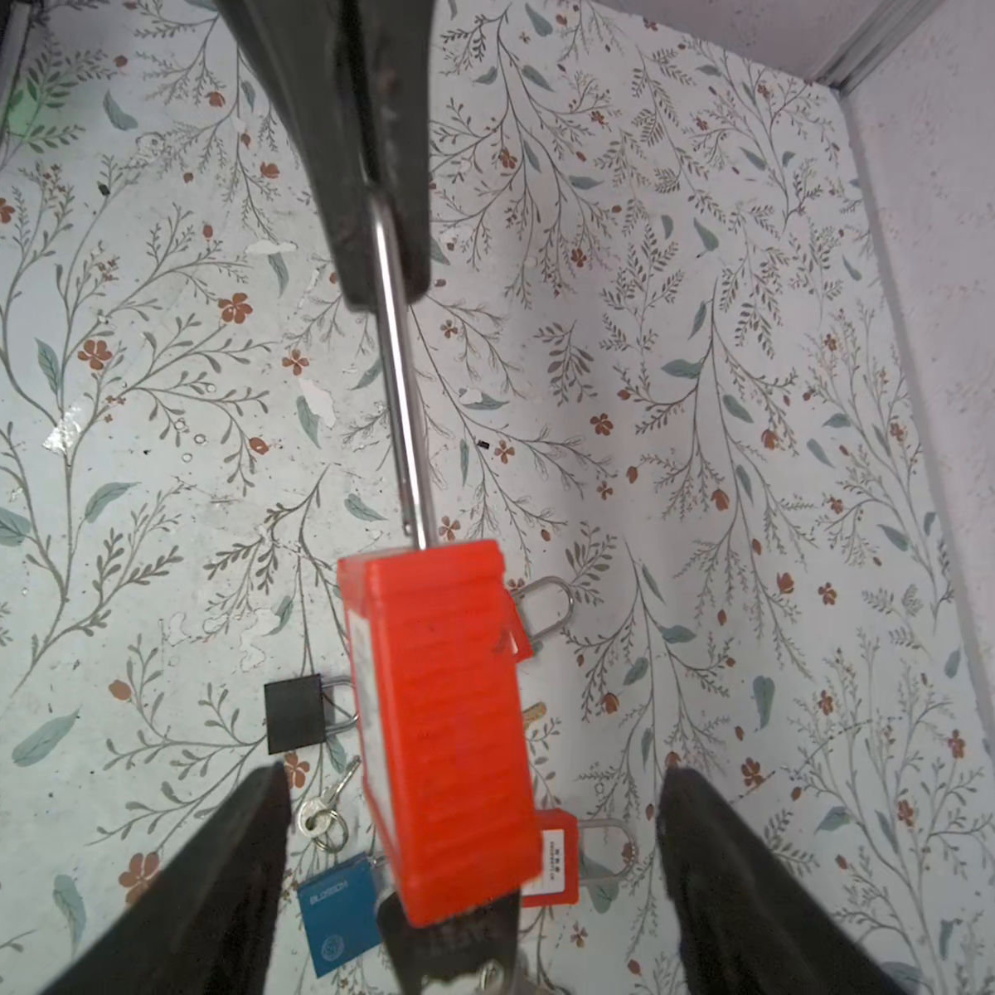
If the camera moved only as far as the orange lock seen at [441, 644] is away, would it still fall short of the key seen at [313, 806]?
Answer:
Yes.
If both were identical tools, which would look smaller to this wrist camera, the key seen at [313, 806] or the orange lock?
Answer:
The key.
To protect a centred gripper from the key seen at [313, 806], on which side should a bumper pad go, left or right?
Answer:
Left.
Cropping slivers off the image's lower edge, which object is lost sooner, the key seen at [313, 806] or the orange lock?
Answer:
The key.
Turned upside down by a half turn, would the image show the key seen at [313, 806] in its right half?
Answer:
Yes.
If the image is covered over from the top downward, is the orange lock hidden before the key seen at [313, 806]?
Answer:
Yes.
